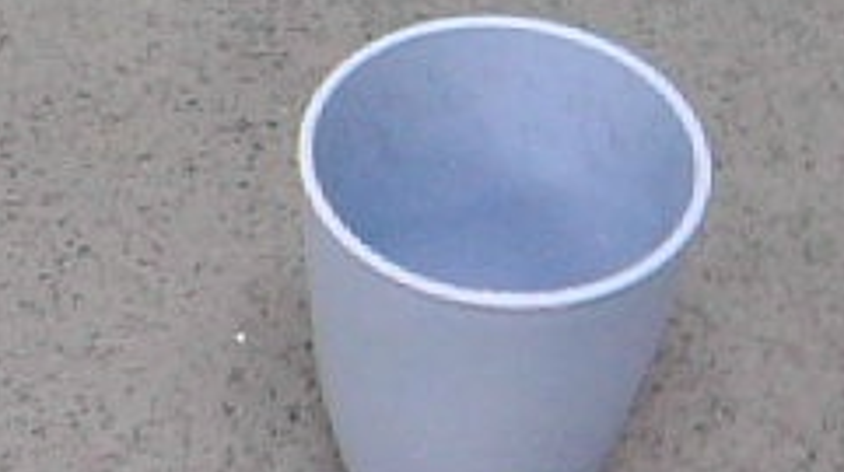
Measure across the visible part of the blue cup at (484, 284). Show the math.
Physical span ≈ 6.8 cm
Opposite edges: (309, 284), (674, 284)
Span in the image = 674 − 309 = 365 px
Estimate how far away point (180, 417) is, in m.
0.409
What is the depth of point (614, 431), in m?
0.357
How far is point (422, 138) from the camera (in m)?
0.364
